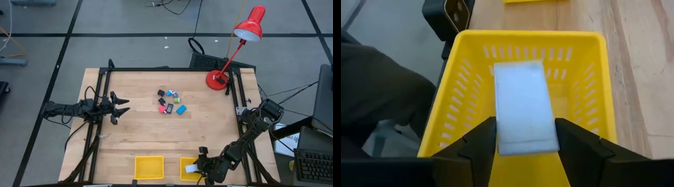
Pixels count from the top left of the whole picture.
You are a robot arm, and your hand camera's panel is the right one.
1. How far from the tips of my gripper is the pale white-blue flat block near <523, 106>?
0.6 inches
